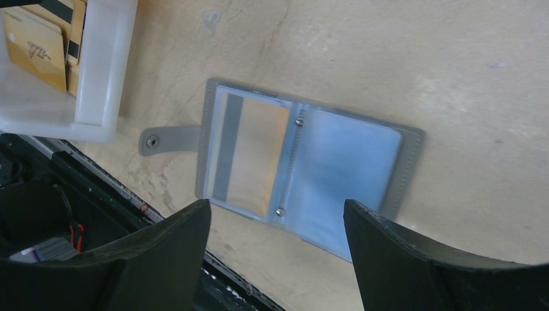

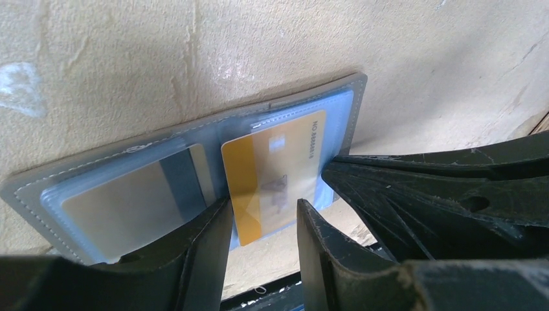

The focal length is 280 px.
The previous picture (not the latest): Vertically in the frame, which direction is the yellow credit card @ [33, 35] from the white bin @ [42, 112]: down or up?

Up

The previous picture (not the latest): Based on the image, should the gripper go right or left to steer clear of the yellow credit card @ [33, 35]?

Right

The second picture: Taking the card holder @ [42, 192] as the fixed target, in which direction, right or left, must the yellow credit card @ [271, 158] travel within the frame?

Left

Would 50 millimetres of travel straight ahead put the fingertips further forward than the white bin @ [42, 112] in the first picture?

No

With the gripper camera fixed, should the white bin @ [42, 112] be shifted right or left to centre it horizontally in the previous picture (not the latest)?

Right

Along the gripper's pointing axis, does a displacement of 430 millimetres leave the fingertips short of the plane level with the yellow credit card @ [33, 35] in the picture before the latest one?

No

